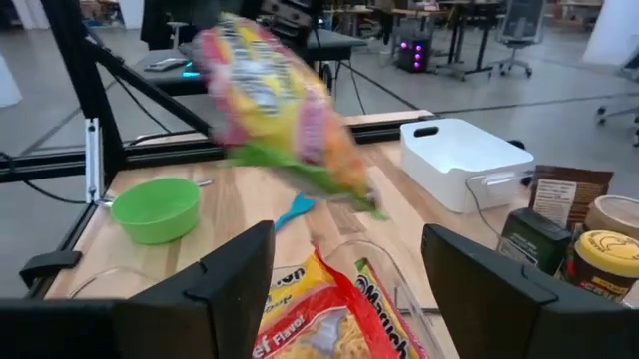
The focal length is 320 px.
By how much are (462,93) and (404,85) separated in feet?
2.453

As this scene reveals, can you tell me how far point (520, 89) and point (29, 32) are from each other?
7105 millimetres

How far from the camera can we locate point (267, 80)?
0.166 meters

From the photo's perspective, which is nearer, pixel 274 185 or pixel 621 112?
pixel 274 185

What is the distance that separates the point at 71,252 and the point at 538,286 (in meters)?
0.524

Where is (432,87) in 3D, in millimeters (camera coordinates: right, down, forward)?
(1494, -1246, 4281)

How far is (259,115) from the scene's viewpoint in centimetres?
15.2

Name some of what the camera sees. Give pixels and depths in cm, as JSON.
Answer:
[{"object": "held packet", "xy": [280, 110], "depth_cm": 15.9}]

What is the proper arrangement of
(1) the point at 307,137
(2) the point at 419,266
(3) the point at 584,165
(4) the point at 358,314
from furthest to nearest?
(3) the point at 584,165 → (2) the point at 419,266 → (4) the point at 358,314 → (1) the point at 307,137

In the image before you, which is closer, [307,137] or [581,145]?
[307,137]

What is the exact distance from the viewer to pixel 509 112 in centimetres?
351.0

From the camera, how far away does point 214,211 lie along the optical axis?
0.514 metres

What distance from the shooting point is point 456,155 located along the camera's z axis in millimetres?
637

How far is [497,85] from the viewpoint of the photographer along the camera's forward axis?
4.351m

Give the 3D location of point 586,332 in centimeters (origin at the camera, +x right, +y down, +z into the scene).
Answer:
(4.0, 2.3, 4.8)

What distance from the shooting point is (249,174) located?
2.035ft

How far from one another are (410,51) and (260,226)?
17.677ft

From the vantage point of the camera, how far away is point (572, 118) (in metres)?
3.347
